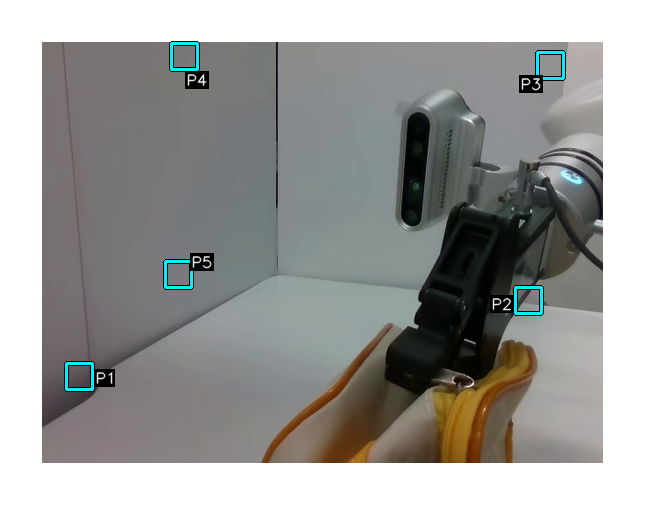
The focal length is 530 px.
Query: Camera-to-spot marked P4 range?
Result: 60.3 cm
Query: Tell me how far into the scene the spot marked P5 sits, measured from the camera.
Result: 63.5 cm
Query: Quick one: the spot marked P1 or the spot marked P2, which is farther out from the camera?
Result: the spot marked P2
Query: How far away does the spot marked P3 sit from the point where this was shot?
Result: 69.7 cm
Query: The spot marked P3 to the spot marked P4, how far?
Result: 46.1 cm
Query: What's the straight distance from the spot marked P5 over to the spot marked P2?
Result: 49.0 cm
